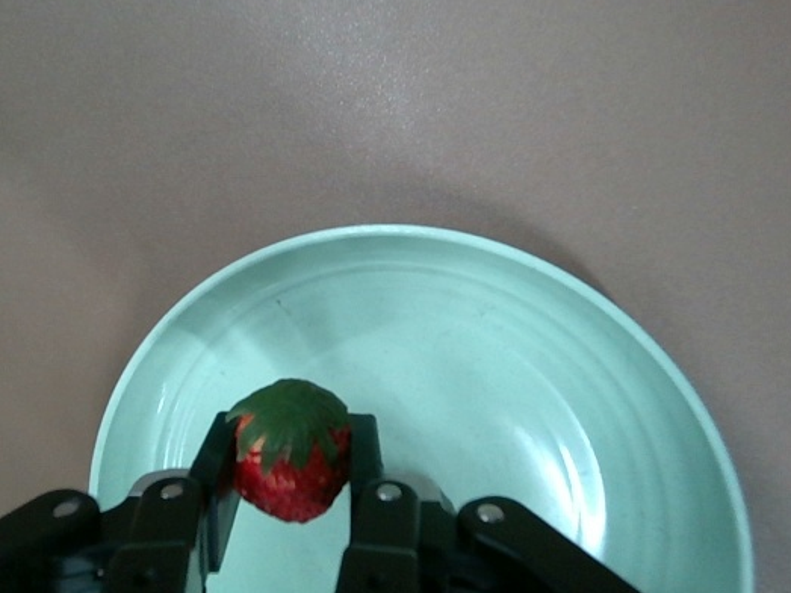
- To reach the plate @ <505, 381>, does the strawberry @ <294, 424> need to go left or right, judging by the image?
1) left 2) right
- 2
- Is the strawberry @ <294, 424> slimmer than 4 centimeters?
1) Yes 2) No
- 1
